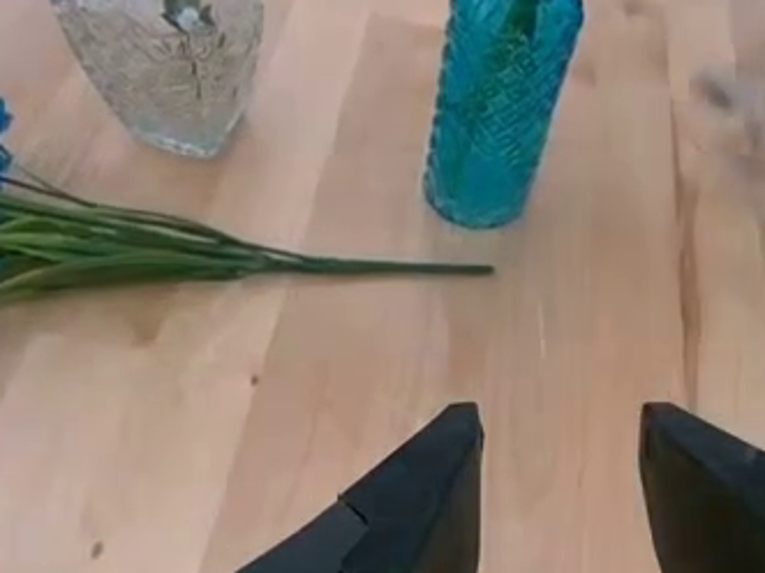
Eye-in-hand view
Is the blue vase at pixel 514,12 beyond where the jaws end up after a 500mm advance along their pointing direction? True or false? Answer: false
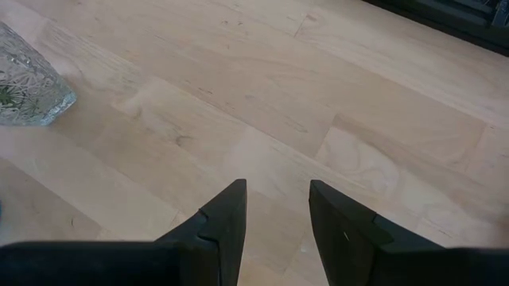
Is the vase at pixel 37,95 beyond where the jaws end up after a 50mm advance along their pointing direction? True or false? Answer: true
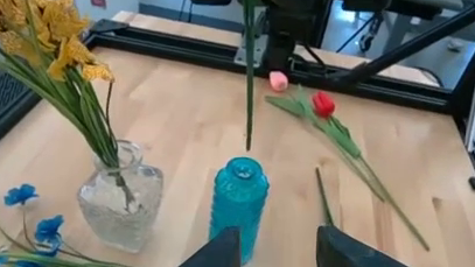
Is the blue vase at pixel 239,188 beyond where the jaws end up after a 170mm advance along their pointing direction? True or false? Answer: true
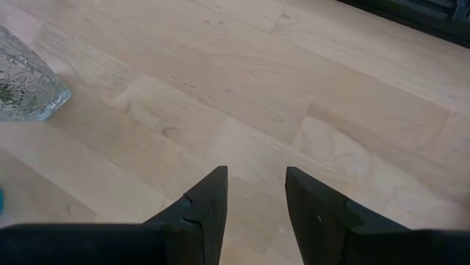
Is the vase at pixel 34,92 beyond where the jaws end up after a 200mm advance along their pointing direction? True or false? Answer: false
